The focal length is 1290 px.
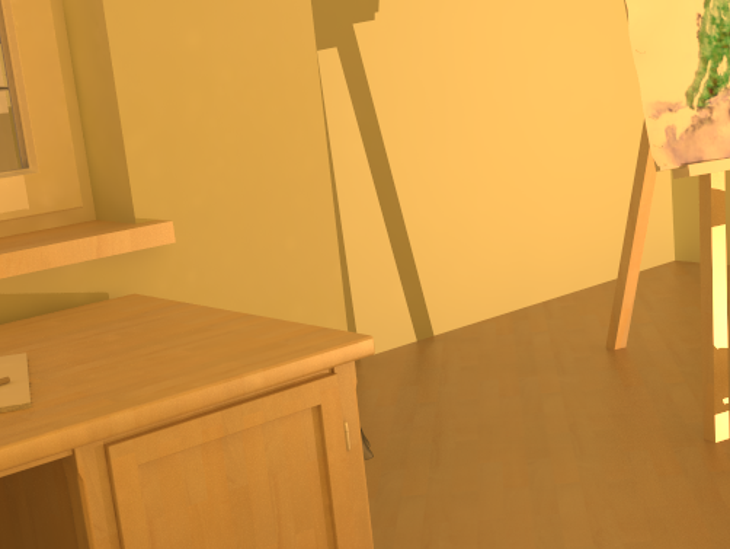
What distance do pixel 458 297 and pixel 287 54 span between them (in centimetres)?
242

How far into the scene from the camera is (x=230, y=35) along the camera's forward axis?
99.7 inches

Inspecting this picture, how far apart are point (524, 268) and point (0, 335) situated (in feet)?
10.6

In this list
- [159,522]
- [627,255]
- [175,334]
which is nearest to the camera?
[159,522]

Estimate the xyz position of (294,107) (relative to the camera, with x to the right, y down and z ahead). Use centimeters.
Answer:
(-14, -34, 264)

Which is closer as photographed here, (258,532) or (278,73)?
(258,532)

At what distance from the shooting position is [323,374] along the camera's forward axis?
187 cm

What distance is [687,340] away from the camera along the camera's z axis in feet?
14.5

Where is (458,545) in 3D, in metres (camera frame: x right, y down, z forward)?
(0.21, 0.61, 2.89)

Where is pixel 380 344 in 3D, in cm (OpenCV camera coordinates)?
(6, 25, 470)

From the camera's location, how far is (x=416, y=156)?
473 cm

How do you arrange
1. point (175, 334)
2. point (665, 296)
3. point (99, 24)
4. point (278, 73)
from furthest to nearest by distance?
1. point (665, 296)
2. point (278, 73)
3. point (99, 24)
4. point (175, 334)

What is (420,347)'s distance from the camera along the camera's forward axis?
4711mm

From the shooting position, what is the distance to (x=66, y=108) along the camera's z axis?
247 centimetres

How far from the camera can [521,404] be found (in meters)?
3.89

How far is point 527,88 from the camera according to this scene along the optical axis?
5080 millimetres

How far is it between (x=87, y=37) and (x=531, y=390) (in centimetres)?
205

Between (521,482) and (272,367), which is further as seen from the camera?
(521,482)

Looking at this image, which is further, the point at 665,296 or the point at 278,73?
the point at 665,296

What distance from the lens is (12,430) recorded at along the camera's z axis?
5.26ft

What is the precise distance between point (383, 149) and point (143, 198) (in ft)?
7.42

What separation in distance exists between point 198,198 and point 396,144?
2.22 m

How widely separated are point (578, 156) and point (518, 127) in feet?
1.23
